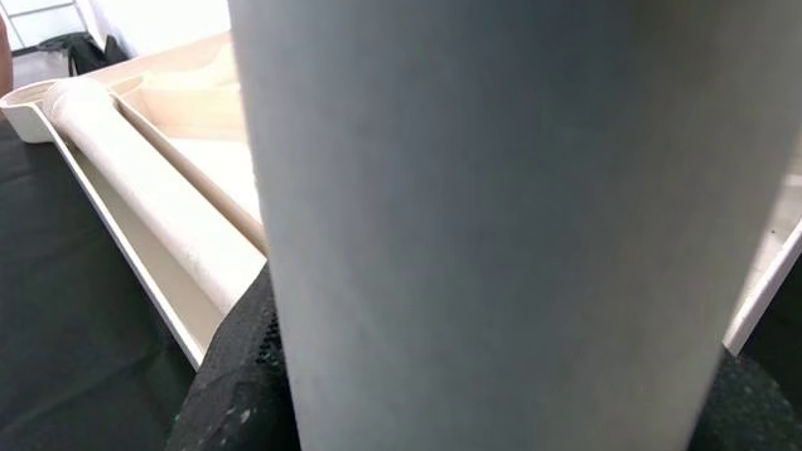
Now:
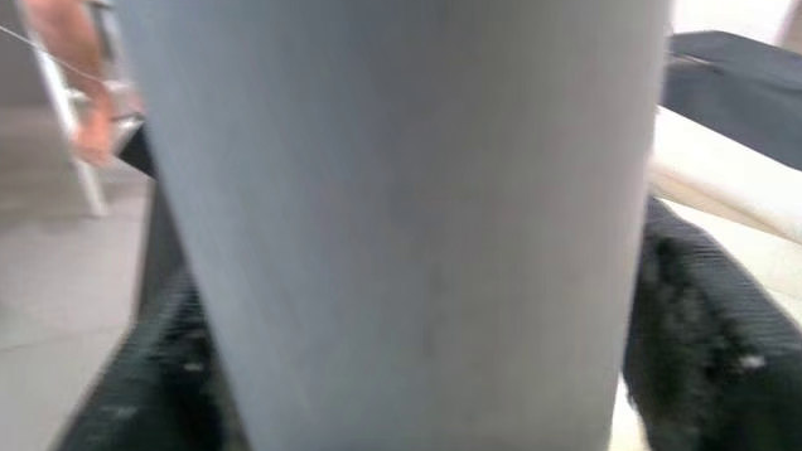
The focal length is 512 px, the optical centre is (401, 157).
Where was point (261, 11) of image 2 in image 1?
out of view
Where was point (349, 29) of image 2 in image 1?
out of view
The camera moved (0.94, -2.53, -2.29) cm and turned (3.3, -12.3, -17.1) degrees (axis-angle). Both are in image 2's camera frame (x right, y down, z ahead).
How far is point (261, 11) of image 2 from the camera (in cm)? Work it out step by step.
Match in image 1: out of view, so can't triangulate
Depth ≈ 4.5 cm
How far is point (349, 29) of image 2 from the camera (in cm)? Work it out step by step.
Match in image 1: out of view, so can't triangulate
Depth ≈ 4.5 cm
